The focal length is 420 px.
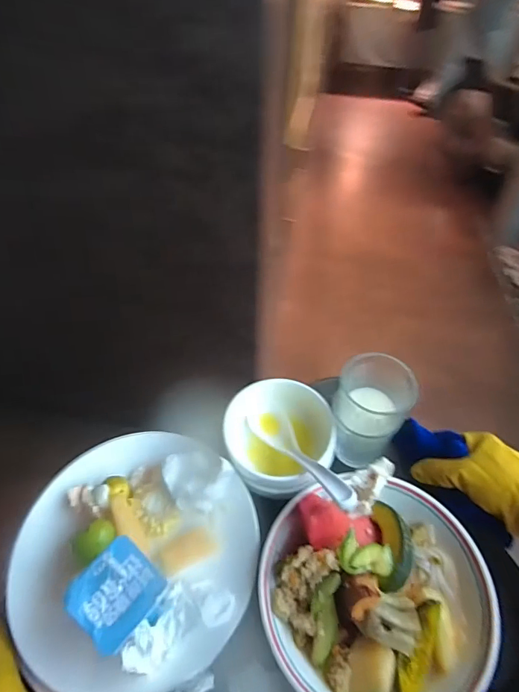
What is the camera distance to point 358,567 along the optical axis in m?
0.34

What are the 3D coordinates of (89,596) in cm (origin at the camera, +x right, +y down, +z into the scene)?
(-13.2, 19.4, 32.5)

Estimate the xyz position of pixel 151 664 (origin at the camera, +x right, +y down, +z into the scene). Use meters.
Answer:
(-0.086, 0.255, 0.337)

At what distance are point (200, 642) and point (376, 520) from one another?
0.602 feet

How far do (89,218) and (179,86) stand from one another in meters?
0.29

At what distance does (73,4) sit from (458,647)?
3.211 ft

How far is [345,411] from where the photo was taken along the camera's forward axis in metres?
0.42

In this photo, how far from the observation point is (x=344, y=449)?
471 millimetres

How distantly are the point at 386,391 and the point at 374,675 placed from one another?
0.779ft

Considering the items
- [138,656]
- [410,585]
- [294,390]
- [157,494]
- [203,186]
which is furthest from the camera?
[203,186]

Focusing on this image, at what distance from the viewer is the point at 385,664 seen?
32.9cm

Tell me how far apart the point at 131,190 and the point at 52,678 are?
2.429ft

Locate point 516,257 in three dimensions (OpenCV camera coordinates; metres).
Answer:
(1.511, -0.520, 2.476)

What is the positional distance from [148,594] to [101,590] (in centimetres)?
3.8

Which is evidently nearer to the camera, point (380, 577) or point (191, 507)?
point (380, 577)

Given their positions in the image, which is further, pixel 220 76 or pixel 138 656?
pixel 220 76

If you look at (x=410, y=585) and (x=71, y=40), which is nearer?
(x=410, y=585)

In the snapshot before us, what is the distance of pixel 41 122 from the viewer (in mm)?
702

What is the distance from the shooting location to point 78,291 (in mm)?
790

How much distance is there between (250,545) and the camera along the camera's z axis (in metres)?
0.40

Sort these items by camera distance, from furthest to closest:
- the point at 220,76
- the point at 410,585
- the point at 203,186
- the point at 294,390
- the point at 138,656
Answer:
the point at 203,186 > the point at 220,76 > the point at 294,390 > the point at 410,585 > the point at 138,656

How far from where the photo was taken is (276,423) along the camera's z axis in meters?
0.48

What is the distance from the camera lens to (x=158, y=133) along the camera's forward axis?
0.80 m
